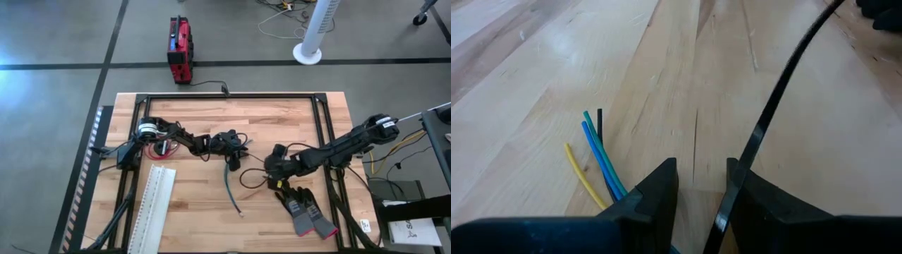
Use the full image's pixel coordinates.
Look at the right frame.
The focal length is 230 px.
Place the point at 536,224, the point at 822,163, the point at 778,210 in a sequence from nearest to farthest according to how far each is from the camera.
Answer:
the point at 536,224, the point at 778,210, the point at 822,163

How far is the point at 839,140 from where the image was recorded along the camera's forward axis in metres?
0.096

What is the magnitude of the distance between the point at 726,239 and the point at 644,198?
4.5 centimetres

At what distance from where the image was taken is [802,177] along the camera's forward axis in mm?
86

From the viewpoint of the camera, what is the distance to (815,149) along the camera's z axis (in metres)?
0.094

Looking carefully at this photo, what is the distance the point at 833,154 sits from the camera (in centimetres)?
9.2

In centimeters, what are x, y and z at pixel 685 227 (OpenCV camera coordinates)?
(0.3, 4.0, 9.2)

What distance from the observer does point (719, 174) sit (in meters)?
0.104

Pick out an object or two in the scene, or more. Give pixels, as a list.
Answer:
- thin black zip tie (769, 112)

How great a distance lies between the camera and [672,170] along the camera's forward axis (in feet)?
0.297

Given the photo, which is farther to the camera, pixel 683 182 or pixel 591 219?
pixel 683 182

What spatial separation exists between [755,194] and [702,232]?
3.3 cm

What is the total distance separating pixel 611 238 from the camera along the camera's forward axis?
3.5cm

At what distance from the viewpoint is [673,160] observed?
103 millimetres

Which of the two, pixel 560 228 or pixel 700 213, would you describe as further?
pixel 700 213

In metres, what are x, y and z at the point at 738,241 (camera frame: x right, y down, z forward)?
(0.022, 0.042, 0.084)

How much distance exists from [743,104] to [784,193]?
5.1 cm
